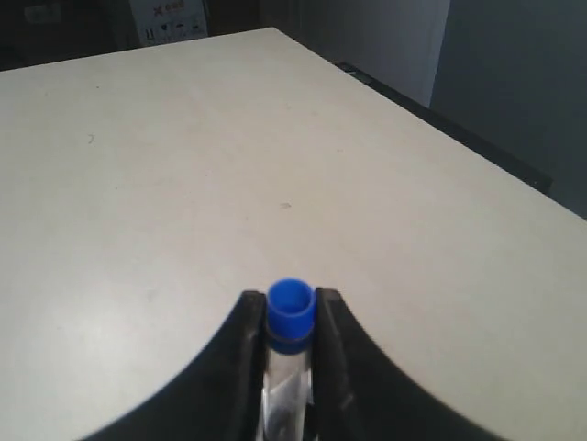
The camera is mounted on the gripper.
sensor-to-spot at (144, 34) distance	128.7 centimetres
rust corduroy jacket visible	false
blue-capped tube pixel	(291, 316)
d(the spot at (580, 96), the spot at (517, 20))	15.0 centimetres
